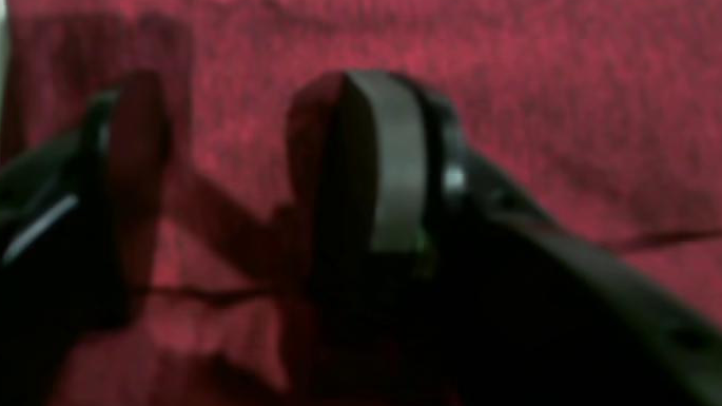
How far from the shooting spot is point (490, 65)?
5.05 inches

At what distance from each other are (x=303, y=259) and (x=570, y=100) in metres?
0.07

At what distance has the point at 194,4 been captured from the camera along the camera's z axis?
0.357 feet

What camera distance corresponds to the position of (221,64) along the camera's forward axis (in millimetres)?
113

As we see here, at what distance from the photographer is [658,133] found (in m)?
0.13

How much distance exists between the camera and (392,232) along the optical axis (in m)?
0.09

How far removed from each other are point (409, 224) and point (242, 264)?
0.127 ft

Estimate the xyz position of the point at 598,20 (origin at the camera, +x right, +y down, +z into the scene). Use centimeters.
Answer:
(5.2, -4.1, 13.4)

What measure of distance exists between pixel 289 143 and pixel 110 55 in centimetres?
4.0

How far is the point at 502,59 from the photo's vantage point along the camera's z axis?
129 millimetres

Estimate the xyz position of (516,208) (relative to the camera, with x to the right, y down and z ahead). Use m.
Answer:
(0.022, 0.000, 0.088)

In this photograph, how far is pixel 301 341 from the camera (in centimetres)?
10.6

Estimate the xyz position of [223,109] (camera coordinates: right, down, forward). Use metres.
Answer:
(-0.028, -0.019, 0.114)

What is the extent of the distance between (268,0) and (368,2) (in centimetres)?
2.1

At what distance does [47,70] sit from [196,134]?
3.1cm

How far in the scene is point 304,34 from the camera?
0.12 meters

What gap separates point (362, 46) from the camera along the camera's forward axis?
0.12 metres

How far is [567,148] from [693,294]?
41 mm

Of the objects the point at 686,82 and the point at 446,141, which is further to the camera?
the point at 686,82

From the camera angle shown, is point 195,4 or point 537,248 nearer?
point 537,248
